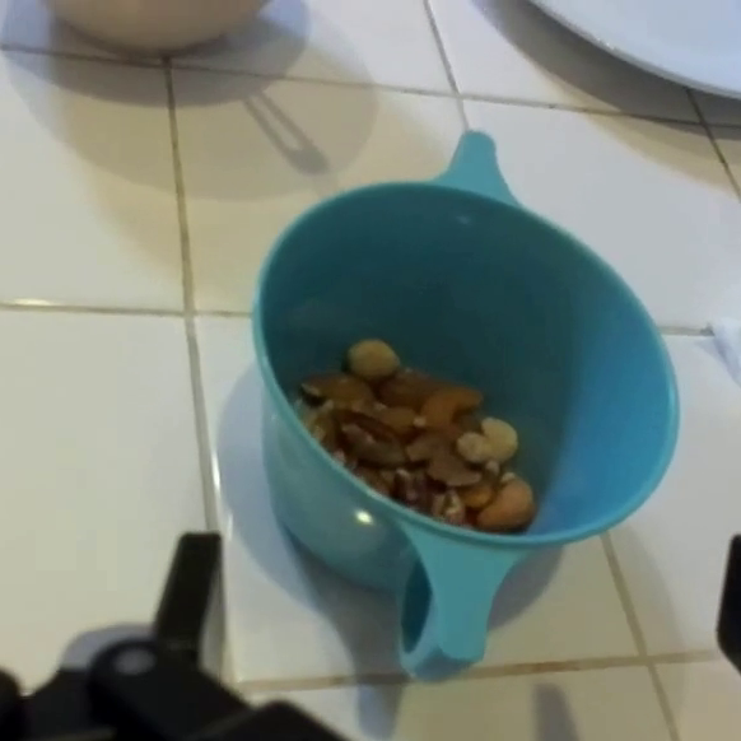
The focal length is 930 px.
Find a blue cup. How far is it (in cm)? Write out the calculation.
Location: (595, 368)
Opposite edges: (288, 534), (588, 249)
Span in pixels = sqrt((588 - 288)^2 + (534 - 249)^2) = 414 px
Real span: about 10.0 cm
Distance from the camera = focal length * real span / span in pixels = 930 * 10.0 / 414 = 22.5 cm
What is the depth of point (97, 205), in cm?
28.3
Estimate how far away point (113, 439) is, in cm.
24.1
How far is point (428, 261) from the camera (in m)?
0.24
